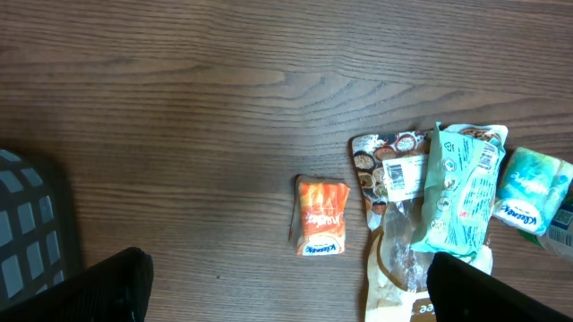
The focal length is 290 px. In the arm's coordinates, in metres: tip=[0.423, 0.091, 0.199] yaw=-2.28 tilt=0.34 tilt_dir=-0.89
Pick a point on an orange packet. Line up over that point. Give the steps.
Orange packet: pixel (323, 216)
Where the gripper would land: (273, 170)
Error right in the image ≈ 0.047 m
Error up in the image ≈ -0.038 m
Image right, in the arm's axes = (cos(yaw), sin(yaw)) = (cos(-2.28), sin(-2.28)) = (-0.651, -0.759)
Image up, in the arm's axes = (-sin(yaw), cos(yaw)) = (0.759, -0.651)
Move = error right * image right + error up * image up = 0.047 * (-0.651, -0.759) + (-0.038) * (0.759, -0.651) = (-0.059, -0.011) m
Target = tip + move = (0.423, 0.091) + (-0.059, -0.011) = (0.364, 0.080) m
Distance to move = sqrt((-0.059)^2 + (-0.011)^2) = 0.060 m
Lined up to begin with (within 0.02 m)? 0.060 >= 0.02, so no
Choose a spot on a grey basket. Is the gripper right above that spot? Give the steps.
Grey basket: pixel (26, 223)
Where the gripper would land: (273, 170)
Error right in the image ≈ -0.183 m
Error up in the image ≈ -0.028 m
Image right, in the arm's axes = (cos(yaw), sin(yaw)) = (cos(-2.28), sin(-2.28)) = (-0.651, -0.759)
Image up, in the arm's axes = (-sin(yaw), cos(yaw)) = (0.759, -0.651)
Move = error right * image right + error up * image up = -0.183 * (-0.651, -0.759) + (-0.028) * (0.759, -0.651) = (0.098, 0.157) m
Target = tip + move = (0.423, 0.091) + (0.098, 0.157) = (0.521, 0.248) m
Distance to move = sqrt(0.098^2 + 0.157^2) = 0.185 m
Lined up (within 0.02 m)? 0.185 >= 0.02, so no
